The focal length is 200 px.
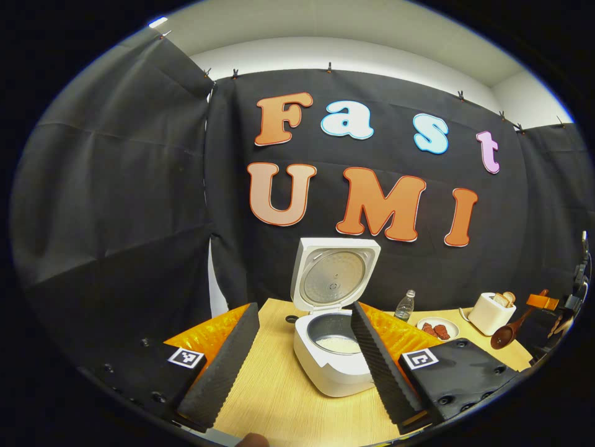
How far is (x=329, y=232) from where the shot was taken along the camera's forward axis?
0.81 metres

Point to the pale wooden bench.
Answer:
(279, 397)

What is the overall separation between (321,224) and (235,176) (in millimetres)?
496

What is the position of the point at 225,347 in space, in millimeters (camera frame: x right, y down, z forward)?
(-39, 76, 82)

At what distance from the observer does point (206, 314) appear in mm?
916

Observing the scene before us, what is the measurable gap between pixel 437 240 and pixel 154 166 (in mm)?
1195

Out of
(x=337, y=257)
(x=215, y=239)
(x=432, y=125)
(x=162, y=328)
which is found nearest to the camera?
(x=337, y=257)

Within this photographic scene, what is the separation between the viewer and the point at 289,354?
0.49m

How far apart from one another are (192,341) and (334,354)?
0.35m

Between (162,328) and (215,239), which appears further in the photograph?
(215,239)

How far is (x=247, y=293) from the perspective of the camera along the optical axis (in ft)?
3.42

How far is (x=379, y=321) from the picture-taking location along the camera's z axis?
0.353 ft

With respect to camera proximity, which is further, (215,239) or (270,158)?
(215,239)

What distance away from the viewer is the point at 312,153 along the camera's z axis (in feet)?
2.57

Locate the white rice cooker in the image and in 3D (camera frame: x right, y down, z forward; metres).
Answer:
[334,367], at (0.063, 0.285, 0.255)

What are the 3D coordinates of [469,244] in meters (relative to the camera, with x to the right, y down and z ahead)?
(0.818, 0.112, 0.674)

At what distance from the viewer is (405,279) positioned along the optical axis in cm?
76.1

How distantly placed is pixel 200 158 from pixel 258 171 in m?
0.32

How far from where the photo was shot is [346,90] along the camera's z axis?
2.364 ft
